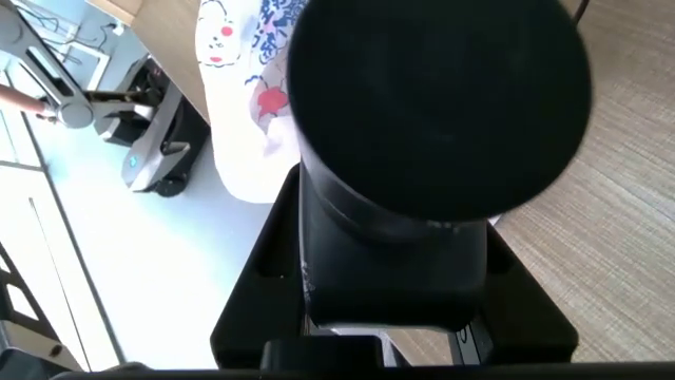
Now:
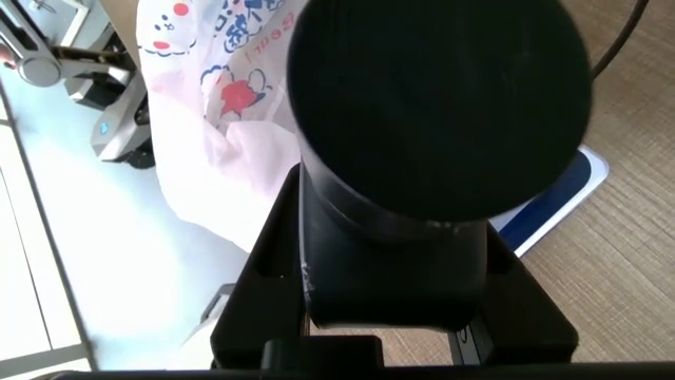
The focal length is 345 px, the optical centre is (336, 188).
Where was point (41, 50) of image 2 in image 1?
[76, 95]
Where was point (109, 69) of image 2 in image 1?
[134, 106]
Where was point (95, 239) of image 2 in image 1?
[128, 269]
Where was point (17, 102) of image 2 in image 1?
[48, 150]
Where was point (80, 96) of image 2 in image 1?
[109, 135]
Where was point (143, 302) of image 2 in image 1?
[179, 325]
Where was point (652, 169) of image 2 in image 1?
[617, 103]
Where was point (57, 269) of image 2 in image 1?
[94, 302]
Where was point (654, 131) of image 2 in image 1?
[615, 74]
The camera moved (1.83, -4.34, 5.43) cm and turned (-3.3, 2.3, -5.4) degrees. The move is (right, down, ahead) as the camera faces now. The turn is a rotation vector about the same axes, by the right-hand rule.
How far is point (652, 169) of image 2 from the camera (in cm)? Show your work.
Match in image 1: (617, 103)
Lens distortion: small
Corrected for the turn = (617, 103) rotated by (3.3, -2.3, 5.4) degrees = (606, 111)
Disparity in y = 111 - 169 = -58 px
Pixels from centre = 111 - 188 = -77 px
Depth = (focal length * move down - pixels from centre * move ahead) / disparity = (345 * (-4.34) - (-77) * 5.43) / (-58) = (-1497.3 - (-418.11)) / (-58) = -1079.19 / (-58) = 18.6 cm
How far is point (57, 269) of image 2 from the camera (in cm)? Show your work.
Match in image 1: (94, 302)
Lens distortion: small
Corrected for the turn = (94, 302) rotated by (3.3, -2.3, 5.4) degrees = (68, 259)
Disparity in x = 68 - 57 = 11 px
Pixels from centre = 68 - 336 = -268 px
Depth = (focal length * move right - pixels from centre * move ahead) / disparity = (345 * 1.83 - (-268) * 5.43) / 11 = (631.35 - (-1455.24)) / 11 = 2086.59 / 11 = 189.7 cm
